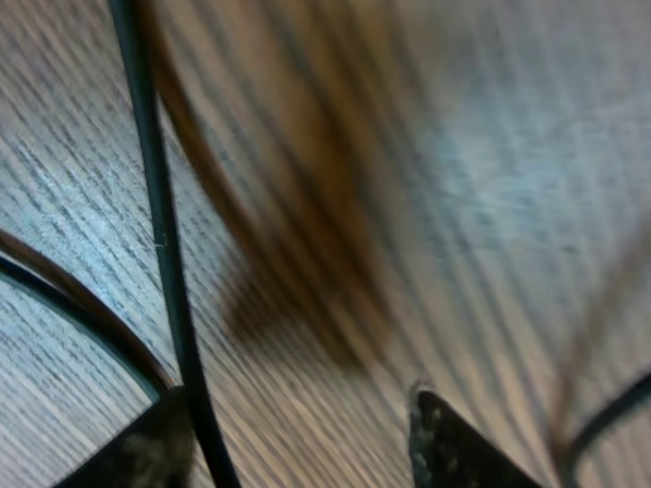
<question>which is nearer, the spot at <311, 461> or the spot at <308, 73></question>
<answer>spot at <308, 73></answer>
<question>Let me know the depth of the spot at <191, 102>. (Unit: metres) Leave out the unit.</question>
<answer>0.085</answer>
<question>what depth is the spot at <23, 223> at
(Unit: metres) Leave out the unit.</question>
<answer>0.096</answer>
